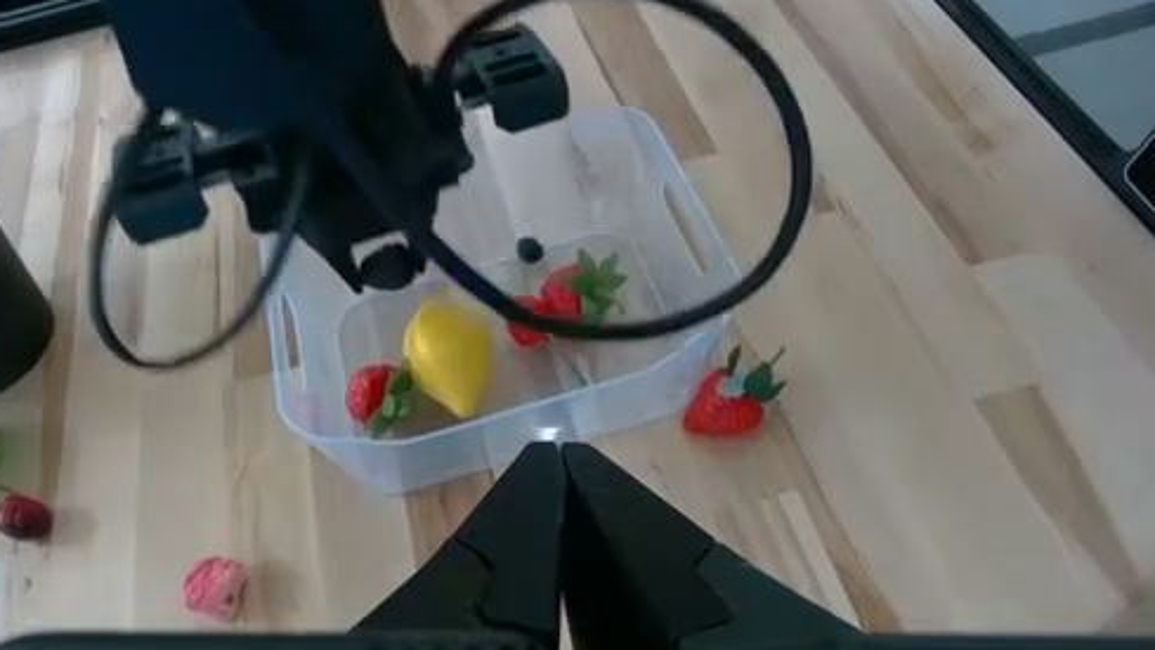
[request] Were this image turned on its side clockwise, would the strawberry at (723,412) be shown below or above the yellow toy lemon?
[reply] below
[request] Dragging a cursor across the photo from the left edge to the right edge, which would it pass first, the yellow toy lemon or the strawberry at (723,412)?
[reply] the yellow toy lemon
